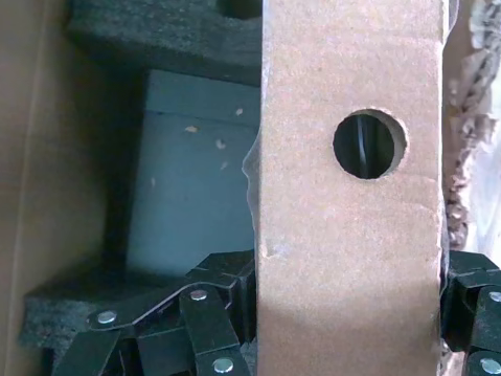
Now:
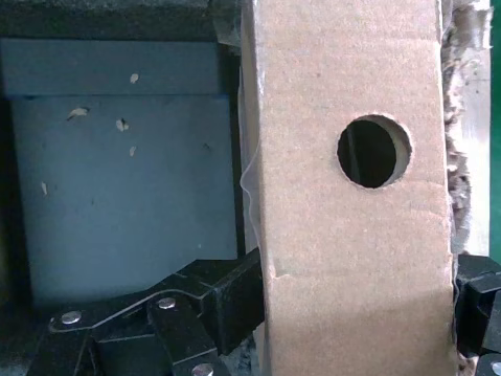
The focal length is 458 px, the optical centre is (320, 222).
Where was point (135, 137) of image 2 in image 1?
[228, 155]
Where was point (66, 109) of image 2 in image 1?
[182, 125]
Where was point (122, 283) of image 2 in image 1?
[194, 266]
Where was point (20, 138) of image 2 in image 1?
[145, 141]
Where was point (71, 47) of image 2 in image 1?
[198, 82]
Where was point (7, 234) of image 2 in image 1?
[118, 211]
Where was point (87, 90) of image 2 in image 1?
[202, 115]
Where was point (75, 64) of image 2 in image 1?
[198, 94]
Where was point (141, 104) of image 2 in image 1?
[238, 131]
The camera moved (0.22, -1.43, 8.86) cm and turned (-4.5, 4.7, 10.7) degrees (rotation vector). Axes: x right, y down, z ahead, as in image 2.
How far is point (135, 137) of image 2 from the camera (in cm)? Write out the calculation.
Same point in image 1: (228, 155)
Lens distortion: small
Without the rotation = (228, 155) rotated by (4.5, -4.7, -10.7) degrees = (172, 139)
Shift in x = 172 - 135 = 37 px
Pixels from centre = 172 - 320 = -148 px
Depth = (focal length · move right - pixels from centre · move ahead) / shift = (458 · 0.22 - (-148) · 8.86) / 37 = (100.76 - (-1311.28)) / 37 = 1412.04 / 37 = 38.2 cm
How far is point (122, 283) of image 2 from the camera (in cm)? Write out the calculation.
Same point in image 1: (194, 266)
Lens distortion: small
Without the rotation = (194, 266) rotated by (4.5, -4.7, -10.7) degrees = (161, 257)
Shift in x = 161 - 122 = 39 px
Pixels from centre = 161 - 320 = -159 px
Depth = (focal length · move right - pixels from centre · move ahead) / shift = (458 · 0.22 - (-159) · 8.86) / 39 = (100.76 - (-1408.74)) / 39 = 1509.5 / 39 = 38.7 cm
